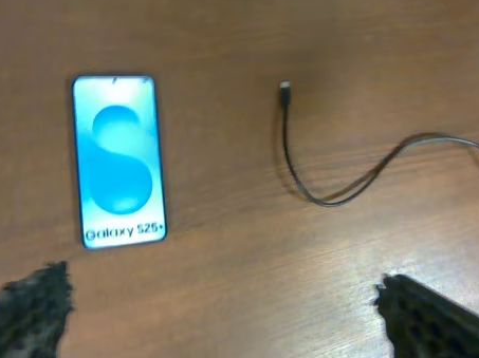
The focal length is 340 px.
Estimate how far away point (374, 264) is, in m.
0.391
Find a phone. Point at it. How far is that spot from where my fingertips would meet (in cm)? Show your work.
Where the fingertips would meet: at (227, 289), depth: about 9.5 cm
Phone: at (123, 220), depth: about 31.8 cm
Ahead = object depth - fingertip depth = 31.8 - 9.5 = 22.3 cm
Right of the fingertips: about -9.9 cm
Down from the fingertips: about 1.4 cm
Distance = sqrt(ahead^2 + right^2 + down^2) = sqrt(22.3^2 + (-9.9)^2 + 1.4^2) = 24.4 cm
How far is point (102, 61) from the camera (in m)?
0.336
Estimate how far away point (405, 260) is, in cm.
40.3
